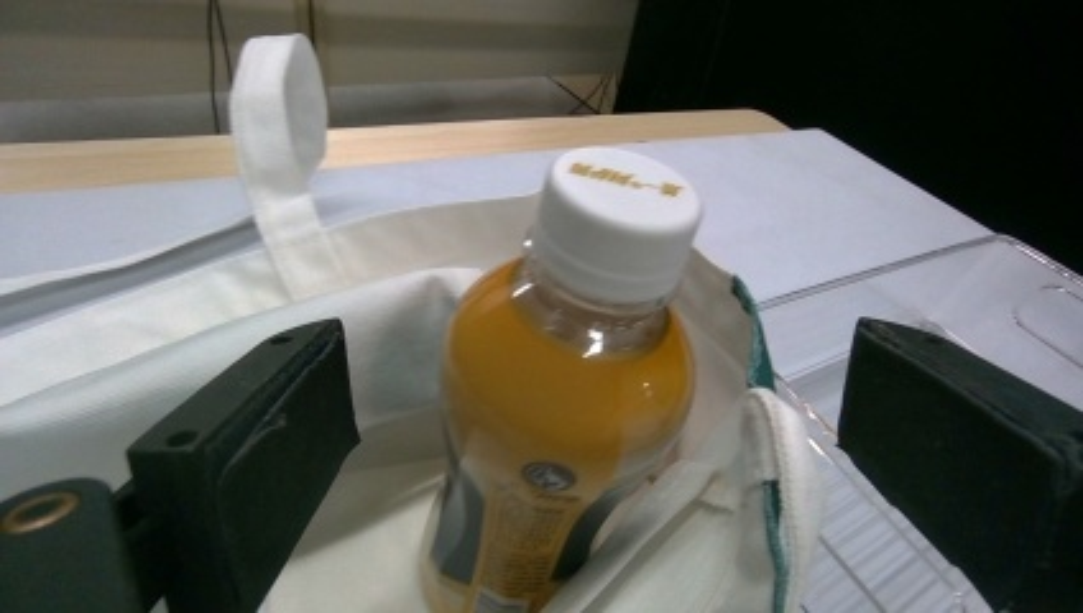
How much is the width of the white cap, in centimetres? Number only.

2.7

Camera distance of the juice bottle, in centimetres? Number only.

10.7

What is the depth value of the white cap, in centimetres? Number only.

9.3

